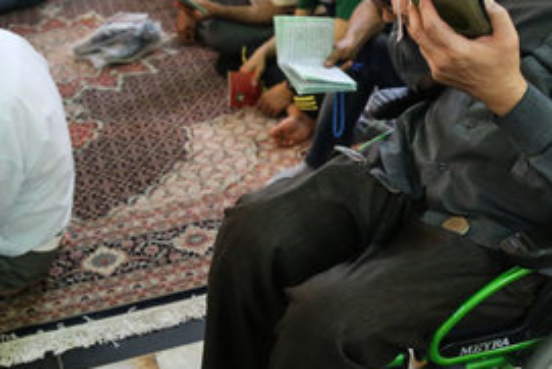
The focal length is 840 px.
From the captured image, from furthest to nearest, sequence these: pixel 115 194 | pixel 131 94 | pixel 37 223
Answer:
pixel 131 94
pixel 115 194
pixel 37 223

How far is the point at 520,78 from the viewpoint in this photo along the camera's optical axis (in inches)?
51.4

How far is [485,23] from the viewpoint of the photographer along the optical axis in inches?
49.8

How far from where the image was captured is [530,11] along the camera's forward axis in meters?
1.62

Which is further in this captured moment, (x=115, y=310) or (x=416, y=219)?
(x=115, y=310)

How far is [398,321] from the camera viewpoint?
1421mm

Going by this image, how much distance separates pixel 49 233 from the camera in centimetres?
243

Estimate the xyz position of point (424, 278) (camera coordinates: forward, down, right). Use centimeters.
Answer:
(147, 16, 26)

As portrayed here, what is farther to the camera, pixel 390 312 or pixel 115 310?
pixel 115 310

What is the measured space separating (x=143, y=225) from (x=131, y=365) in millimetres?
709

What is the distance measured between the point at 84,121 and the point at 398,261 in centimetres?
236

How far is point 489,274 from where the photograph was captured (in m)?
1.49

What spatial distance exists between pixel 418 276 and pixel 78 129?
235cm

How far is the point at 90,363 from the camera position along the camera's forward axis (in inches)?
89.9

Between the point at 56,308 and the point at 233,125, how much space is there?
124 cm

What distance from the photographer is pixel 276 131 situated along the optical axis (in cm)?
330

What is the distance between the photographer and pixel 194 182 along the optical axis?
3.11 metres

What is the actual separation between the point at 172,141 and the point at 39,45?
4.47 feet

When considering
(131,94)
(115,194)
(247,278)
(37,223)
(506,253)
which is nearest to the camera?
(506,253)

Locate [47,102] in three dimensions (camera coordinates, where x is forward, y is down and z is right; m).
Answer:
(2.26, -0.22, -0.61)

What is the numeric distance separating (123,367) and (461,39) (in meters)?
1.40

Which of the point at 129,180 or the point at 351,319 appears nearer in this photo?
the point at 351,319

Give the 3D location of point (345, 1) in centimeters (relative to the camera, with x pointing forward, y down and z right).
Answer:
(300, -67, 25)
